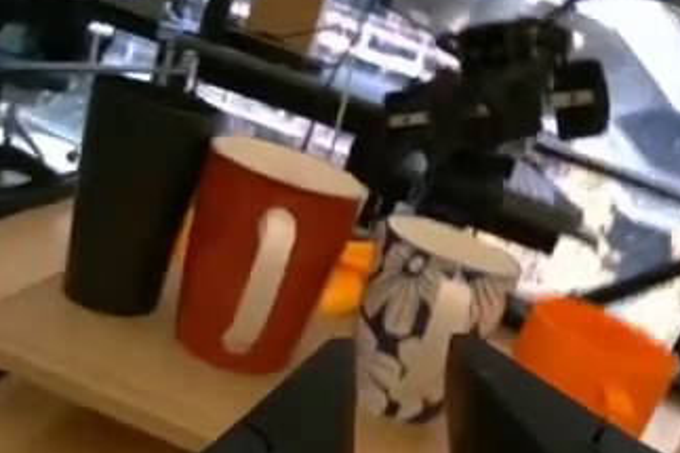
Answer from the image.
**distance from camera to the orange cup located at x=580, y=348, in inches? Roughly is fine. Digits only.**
15

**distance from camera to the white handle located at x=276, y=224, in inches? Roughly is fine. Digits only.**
13

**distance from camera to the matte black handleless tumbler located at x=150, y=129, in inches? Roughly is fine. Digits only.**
14

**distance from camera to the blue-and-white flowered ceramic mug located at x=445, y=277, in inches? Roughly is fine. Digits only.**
14

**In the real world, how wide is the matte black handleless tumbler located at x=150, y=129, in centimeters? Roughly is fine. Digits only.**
6

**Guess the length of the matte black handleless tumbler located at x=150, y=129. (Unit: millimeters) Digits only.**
143

